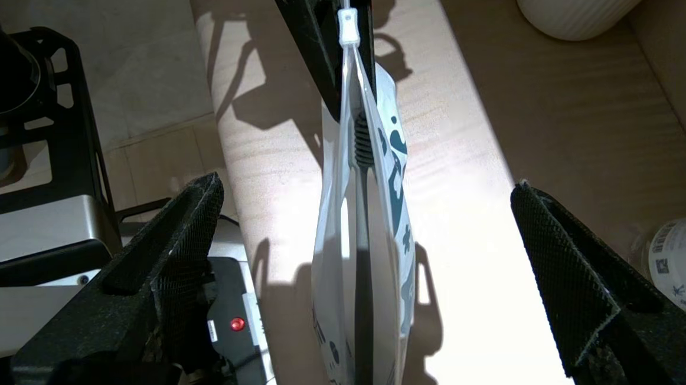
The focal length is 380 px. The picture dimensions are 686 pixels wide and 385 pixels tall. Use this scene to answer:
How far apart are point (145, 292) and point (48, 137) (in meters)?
0.49

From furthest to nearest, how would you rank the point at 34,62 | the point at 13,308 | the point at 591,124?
1. the point at 34,62
2. the point at 591,124
3. the point at 13,308

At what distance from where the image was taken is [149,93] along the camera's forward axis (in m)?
1.21

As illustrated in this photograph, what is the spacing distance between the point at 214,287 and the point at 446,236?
637mm

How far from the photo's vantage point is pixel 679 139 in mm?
306

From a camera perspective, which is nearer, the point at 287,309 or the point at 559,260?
the point at 559,260

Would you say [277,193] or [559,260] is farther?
[277,193]

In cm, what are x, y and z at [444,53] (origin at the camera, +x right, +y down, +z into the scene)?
(8.5, -11.6, 31.9)

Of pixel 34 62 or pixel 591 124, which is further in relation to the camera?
pixel 34 62

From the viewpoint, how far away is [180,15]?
4.229ft

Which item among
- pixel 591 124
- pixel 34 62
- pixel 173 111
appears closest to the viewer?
pixel 591 124

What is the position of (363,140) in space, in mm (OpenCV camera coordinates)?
(8, -19, 141)

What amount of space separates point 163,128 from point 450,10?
3.504ft

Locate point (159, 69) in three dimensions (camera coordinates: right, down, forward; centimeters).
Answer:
(-60.3, -40.3, 123.3)

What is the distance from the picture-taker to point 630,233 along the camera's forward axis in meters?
0.28

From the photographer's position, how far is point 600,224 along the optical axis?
0.937 ft

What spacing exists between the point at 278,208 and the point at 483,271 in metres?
0.16

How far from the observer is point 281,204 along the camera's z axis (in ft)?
0.93

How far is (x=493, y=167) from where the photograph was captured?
0.29 m

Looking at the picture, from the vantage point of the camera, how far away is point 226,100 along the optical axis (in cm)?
31.0

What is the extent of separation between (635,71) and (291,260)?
32.5cm

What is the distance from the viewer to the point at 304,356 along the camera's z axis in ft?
0.84

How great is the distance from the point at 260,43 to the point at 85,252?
301 millimetres
